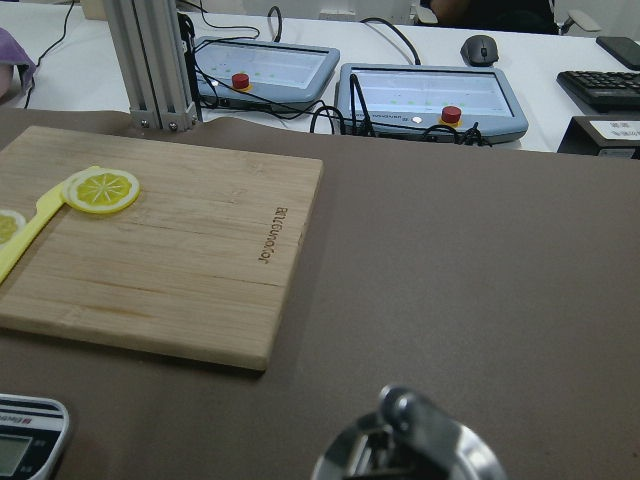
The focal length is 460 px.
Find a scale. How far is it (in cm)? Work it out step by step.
Position in the image: (407, 97)
Edge pixels: (337, 99), (519, 106)
Span in the image = √((519 - 337)² + (106 - 99)²) = 182 px
Physical span ≈ 29.5 cm
Distance = focal length × physical span / span in the image = 460 × 29.5 / 182 = 74.6 cm
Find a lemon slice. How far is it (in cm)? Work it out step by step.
Position in the image: (94, 190)
Edge pixels: (63, 191), (139, 191)
Span in the image = 139 - 63 = 76 px
Physical span ≈ 6.5 cm
Distance = focal length × physical span / span in the image = 460 × 6.5 / 76 = 39.3 cm
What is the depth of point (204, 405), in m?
0.30
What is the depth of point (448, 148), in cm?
52.5
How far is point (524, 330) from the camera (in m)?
0.35
